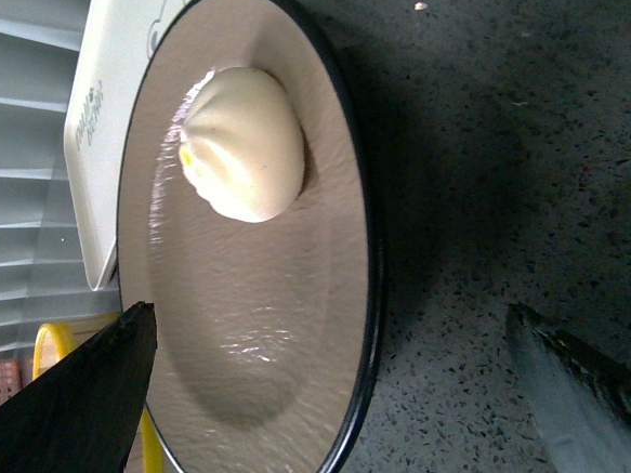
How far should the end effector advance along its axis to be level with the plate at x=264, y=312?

3 inches forward.

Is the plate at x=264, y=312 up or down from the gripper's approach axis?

Move the gripper down.

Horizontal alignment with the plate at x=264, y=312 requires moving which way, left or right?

Left, no doubt.

